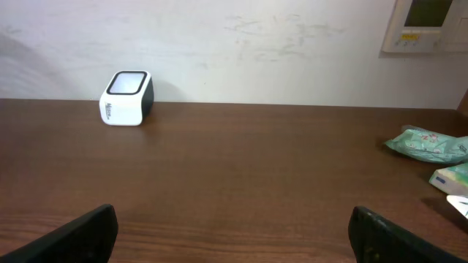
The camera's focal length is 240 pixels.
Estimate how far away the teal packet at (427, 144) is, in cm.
39.5
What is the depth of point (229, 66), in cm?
58.8
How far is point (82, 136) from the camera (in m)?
0.475
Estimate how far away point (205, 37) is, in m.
0.558
